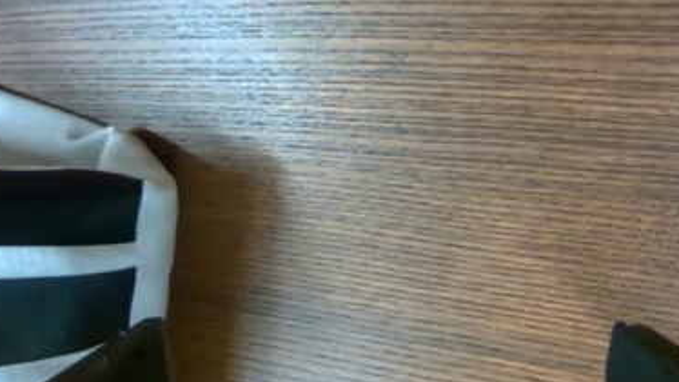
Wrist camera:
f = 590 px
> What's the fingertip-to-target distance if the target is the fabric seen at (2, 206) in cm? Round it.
Around 12 cm.
